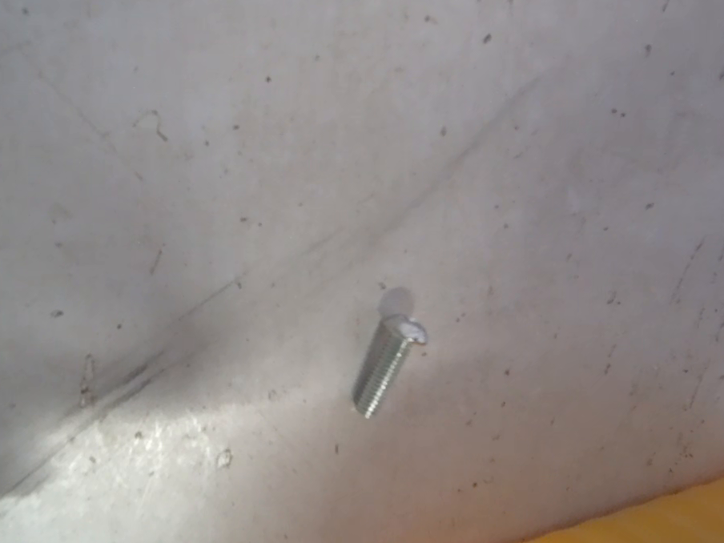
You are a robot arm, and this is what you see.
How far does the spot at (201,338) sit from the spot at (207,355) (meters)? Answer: Roughly 0.004m.
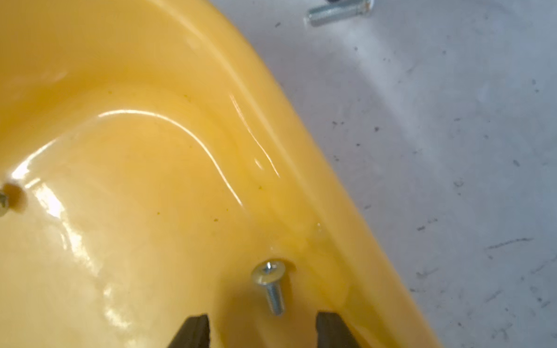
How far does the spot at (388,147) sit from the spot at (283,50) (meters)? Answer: Roughly 0.053m.
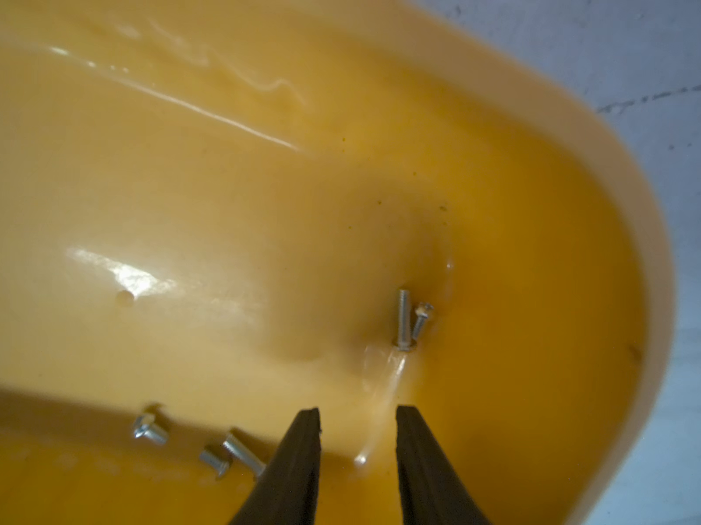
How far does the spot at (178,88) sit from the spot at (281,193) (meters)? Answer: Roughly 0.041m.
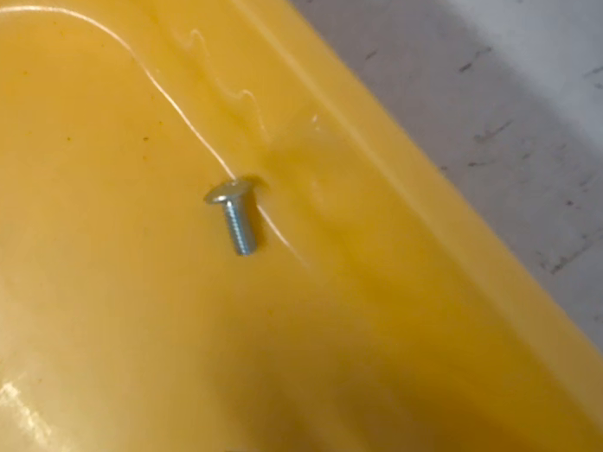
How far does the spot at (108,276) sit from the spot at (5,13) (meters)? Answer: Roughly 0.072m.
